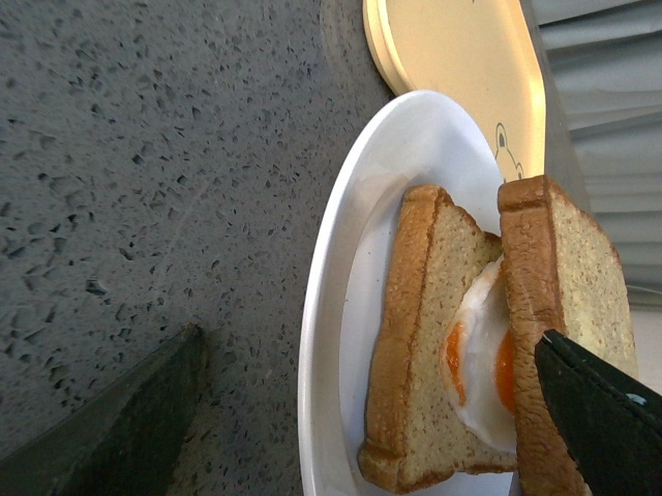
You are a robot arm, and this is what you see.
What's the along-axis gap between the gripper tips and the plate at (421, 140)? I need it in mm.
77 millimeters
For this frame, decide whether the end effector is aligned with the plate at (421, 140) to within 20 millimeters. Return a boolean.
false
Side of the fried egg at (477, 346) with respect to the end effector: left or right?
right
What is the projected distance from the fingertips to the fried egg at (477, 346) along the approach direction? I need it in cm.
4.6 centimeters
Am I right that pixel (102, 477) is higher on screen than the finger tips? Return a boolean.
false
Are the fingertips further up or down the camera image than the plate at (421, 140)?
down
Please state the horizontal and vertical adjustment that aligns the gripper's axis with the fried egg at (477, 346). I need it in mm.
right 49 millimeters, down 44 millimeters
